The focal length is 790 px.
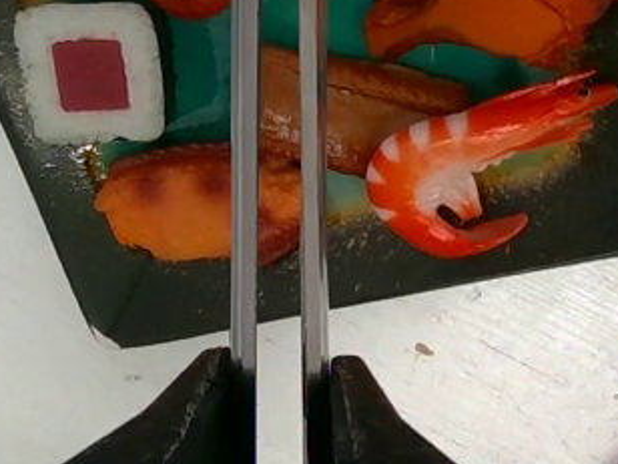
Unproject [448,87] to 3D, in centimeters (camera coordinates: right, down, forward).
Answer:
(4.1, -4.2, 23.6)

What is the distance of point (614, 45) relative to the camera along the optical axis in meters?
0.217

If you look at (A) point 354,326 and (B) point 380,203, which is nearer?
(B) point 380,203

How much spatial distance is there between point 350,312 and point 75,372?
0.123 meters

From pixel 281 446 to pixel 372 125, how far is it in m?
0.149

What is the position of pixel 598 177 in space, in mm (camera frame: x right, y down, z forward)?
(86, -16, 233)

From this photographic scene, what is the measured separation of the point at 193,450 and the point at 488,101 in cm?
15.1

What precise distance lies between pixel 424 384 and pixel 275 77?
13.0 cm

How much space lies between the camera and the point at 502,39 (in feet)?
0.678

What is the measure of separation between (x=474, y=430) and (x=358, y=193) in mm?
108

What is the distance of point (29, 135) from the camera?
0.264 m

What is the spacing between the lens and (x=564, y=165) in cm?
23.7

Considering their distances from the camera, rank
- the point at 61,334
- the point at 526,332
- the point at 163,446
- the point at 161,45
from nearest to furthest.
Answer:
the point at 163,446 < the point at 161,45 < the point at 526,332 < the point at 61,334

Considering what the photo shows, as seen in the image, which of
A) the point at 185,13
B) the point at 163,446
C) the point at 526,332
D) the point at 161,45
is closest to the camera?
the point at 163,446

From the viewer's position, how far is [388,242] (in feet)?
0.834

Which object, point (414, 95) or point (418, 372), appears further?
point (418, 372)

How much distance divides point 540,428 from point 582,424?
0.60 inches

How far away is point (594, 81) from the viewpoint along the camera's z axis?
22.2 cm

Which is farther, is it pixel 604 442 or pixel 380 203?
pixel 604 442

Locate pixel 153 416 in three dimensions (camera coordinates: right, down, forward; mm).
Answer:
(-22, 26, 108)

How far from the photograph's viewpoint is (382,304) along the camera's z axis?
287 millimetres

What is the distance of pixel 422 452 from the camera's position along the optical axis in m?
0.094

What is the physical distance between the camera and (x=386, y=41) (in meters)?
0.228
